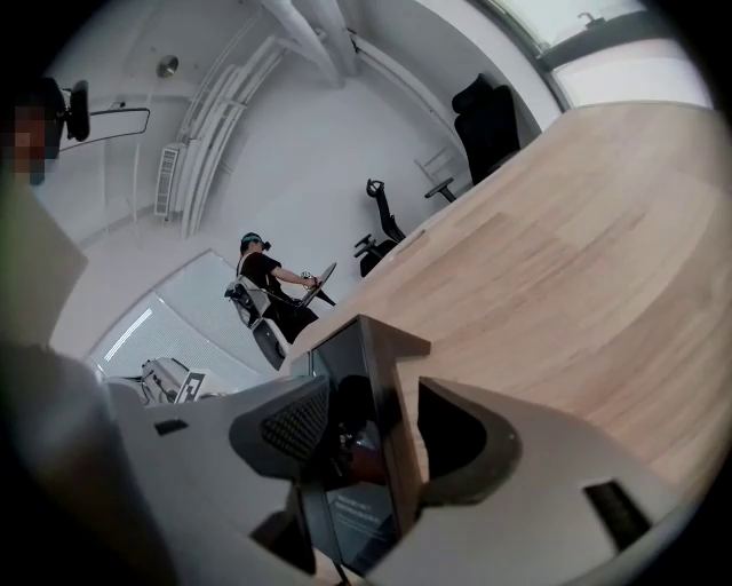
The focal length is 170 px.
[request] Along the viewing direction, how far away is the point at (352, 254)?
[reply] 2.1 meters.
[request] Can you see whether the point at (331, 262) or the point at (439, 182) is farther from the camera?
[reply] The point at (331, 262).
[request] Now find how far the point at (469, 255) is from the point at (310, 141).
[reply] 2.2 meters.
